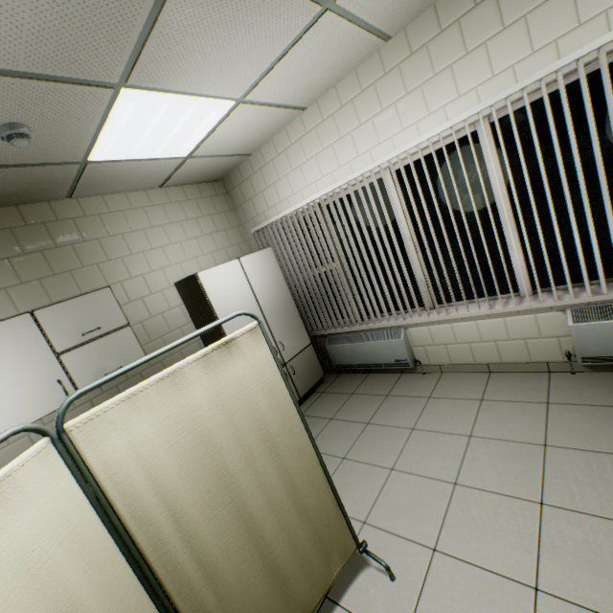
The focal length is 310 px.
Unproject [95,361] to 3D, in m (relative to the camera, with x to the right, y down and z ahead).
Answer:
(-1.84, 0.48, 2.67)

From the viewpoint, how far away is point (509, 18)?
2.19 m

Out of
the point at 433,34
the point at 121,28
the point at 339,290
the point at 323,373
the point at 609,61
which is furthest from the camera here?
the point at 323,373

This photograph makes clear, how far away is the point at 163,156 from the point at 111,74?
1308 millimetres

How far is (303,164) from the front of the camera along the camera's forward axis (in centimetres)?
364

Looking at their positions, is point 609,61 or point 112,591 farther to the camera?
point 609,61

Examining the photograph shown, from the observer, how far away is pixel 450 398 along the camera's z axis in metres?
3.09

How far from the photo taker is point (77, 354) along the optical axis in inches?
102

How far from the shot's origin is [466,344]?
10.8ft

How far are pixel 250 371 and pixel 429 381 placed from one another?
2654mm

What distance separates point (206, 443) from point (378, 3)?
9.76 ft

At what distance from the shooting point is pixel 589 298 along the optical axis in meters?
2.45

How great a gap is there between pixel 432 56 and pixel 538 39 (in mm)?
729

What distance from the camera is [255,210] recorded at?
173 inches

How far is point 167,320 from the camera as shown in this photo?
3.69m

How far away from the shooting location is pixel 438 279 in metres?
3.16

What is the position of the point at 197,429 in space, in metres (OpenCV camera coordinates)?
(-0.49, 0.55, 1.37)

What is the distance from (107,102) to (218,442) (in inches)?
88.4

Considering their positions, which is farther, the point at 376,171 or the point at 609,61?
the point at 376,171

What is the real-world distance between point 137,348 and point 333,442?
2155 mm

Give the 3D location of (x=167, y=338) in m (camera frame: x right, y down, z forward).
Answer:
(-1.66, 0.38, 3.65)

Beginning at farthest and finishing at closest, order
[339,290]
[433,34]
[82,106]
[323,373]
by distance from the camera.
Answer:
[323,373]
[339,290]
[433,34]
[82,106]

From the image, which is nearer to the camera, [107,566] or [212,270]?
[107,566]
